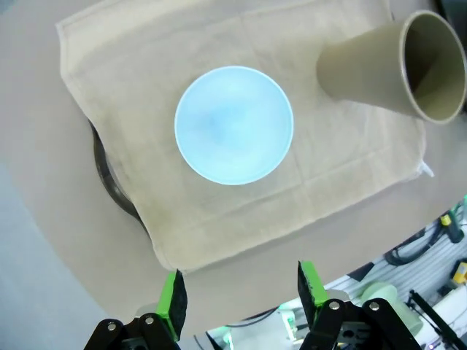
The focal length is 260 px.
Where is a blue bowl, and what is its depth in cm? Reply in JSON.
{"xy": [234, 116], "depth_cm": 27.2}
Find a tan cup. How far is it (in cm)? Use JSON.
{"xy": [403, 67], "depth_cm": 13.5}
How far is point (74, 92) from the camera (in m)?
0.243
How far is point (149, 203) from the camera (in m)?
0.305
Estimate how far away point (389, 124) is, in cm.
31.0
